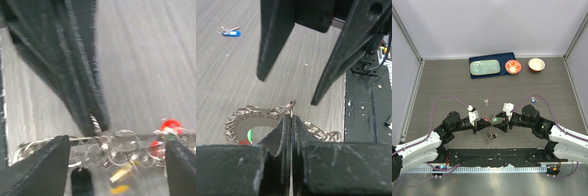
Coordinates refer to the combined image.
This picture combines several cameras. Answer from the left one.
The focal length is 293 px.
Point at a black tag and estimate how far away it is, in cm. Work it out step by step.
Location: (81, 190)
Opposite edges: (71, 191), (93, 190)
Apparent size = sqrt((93 - 71)^2 + (191 - 190)^2) = 22 px
Real size: about 2.1 cm
Depth = focal length * real size / apparent size = 293 * 2.1 / 22 = 28.0 cm
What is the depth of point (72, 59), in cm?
14.9
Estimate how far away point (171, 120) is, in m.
0.321
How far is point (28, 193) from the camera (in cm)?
8.8
